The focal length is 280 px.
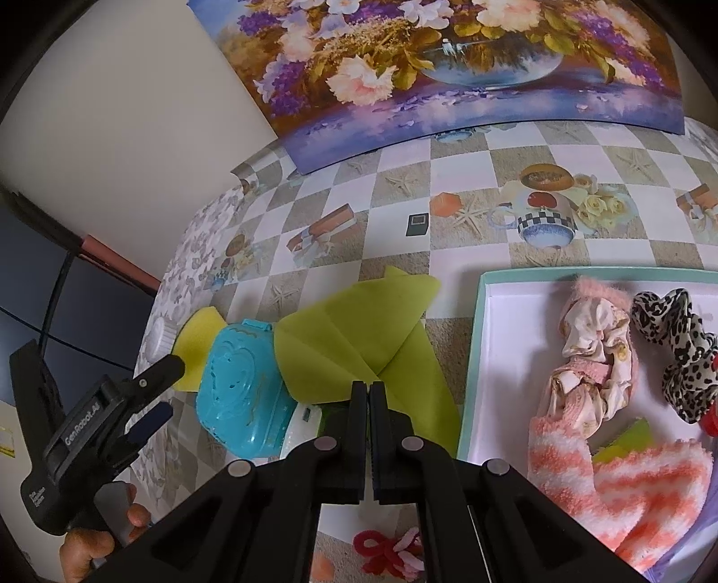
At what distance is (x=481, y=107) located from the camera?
227 millimetres

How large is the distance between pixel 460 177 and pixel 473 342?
0.176 m

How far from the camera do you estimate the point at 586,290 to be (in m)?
0.118

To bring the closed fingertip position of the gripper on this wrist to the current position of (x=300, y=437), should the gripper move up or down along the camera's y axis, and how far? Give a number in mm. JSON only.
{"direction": "down", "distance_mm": 32}

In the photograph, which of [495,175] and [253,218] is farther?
[253,218]

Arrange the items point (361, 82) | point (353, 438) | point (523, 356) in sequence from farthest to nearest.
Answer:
point (361, 82) > point (523, 356) > point (353, 438)

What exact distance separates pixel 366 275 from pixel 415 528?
20.6 cm

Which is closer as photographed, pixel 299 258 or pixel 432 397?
pixel 432 397

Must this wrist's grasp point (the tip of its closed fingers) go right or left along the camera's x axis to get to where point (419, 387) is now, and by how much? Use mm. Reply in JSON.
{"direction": "right", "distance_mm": 37}

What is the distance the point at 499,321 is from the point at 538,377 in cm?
4.7

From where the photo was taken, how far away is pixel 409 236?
238mm

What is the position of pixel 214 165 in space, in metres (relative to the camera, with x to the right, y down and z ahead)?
(-0.344, -0.347, 0.499)

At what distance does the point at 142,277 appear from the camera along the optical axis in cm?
118.5

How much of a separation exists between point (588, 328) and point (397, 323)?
13.0 centimetres

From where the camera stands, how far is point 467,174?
0.231 metres

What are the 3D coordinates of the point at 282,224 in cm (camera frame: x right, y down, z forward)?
(-11.0, -12.5, 35.2)

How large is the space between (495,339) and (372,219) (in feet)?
0.563

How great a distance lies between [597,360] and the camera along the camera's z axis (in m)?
0.111

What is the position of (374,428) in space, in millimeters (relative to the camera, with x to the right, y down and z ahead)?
(4, 38, 88)

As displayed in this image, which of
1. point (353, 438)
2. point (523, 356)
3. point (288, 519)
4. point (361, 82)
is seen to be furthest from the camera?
point (361, 82)

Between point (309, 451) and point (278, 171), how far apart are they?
48.2cm

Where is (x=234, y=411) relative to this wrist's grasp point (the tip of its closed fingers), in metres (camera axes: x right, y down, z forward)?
(-0.078, 0.020, 0.015)

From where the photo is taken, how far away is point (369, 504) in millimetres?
167

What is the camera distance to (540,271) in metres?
0.142

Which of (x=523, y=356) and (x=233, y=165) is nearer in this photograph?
(x=523, y=356)

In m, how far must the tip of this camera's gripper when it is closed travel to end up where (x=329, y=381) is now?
0.022

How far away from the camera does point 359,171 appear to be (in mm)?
314
